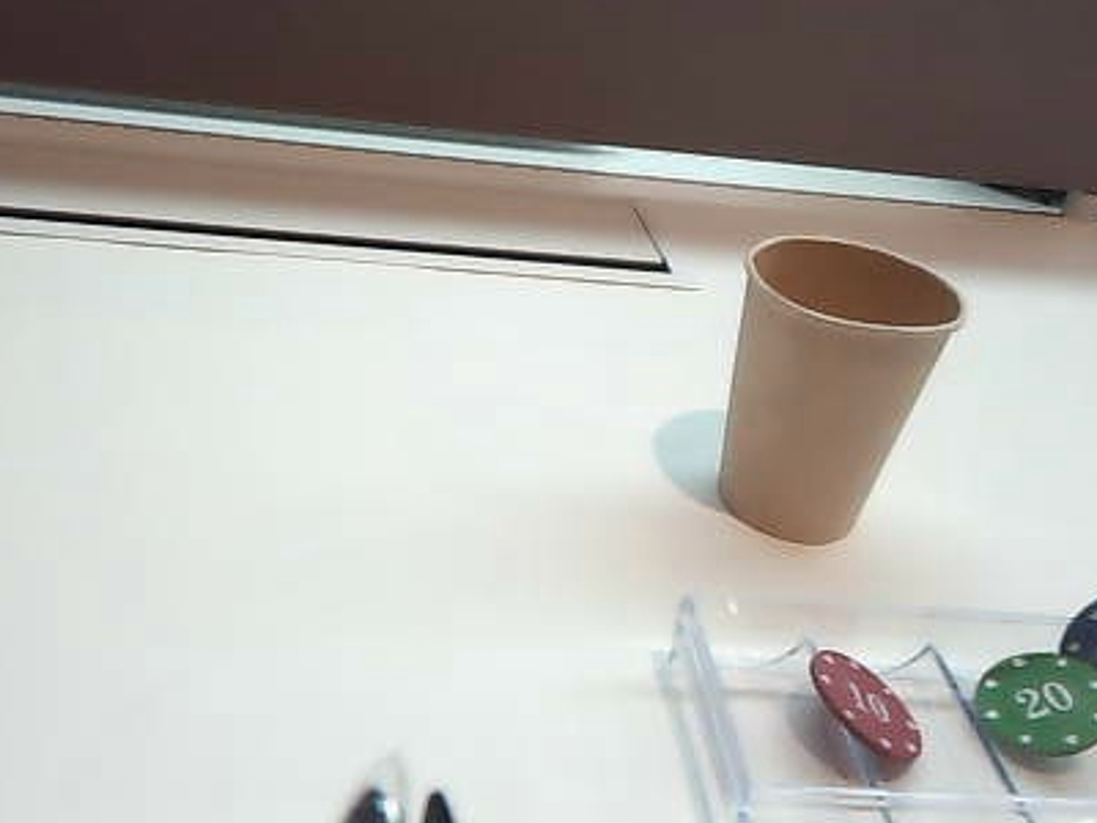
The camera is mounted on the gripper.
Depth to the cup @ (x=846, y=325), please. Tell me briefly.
It's 15.5 inches away.

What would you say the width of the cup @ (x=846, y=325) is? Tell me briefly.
That'd be about 2.3 inches.

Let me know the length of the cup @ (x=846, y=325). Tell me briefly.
Somewhere around 4.3 inches.

